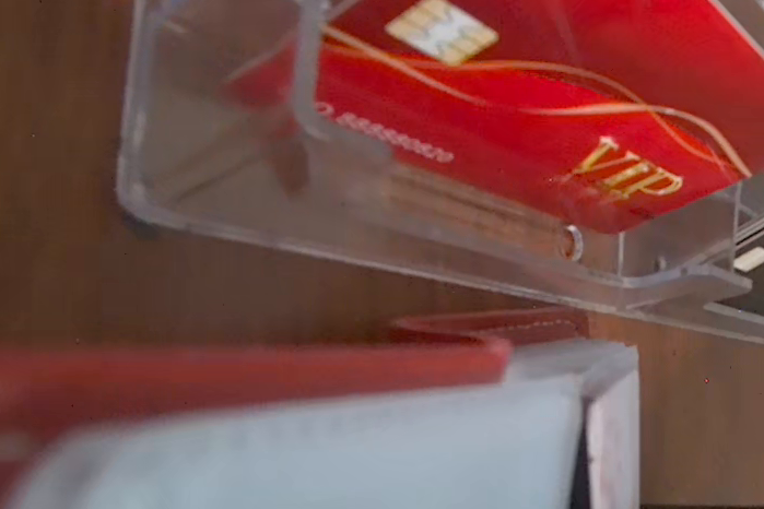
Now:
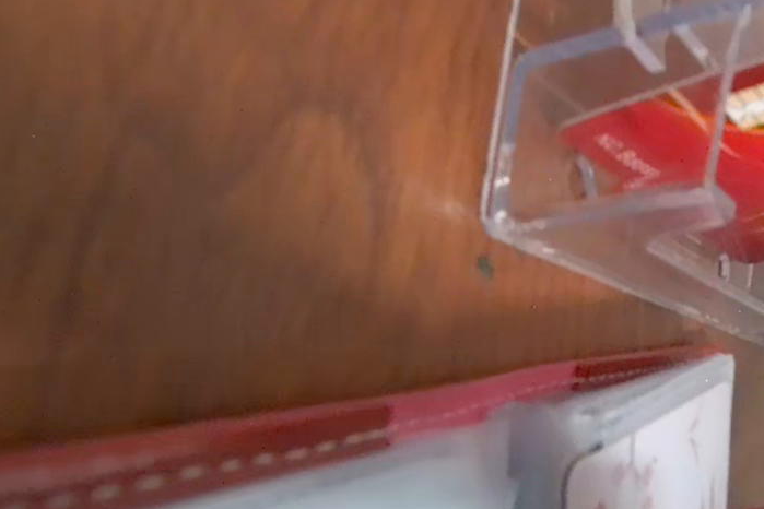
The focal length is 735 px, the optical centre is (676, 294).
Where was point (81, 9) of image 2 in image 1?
out of view
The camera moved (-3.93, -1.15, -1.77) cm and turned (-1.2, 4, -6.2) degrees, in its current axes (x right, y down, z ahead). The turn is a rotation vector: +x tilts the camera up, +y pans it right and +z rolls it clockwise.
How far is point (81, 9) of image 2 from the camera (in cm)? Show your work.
Same point in image 1: out of view, so can't triangulate
Depth by eye ≈ 5.3 cm
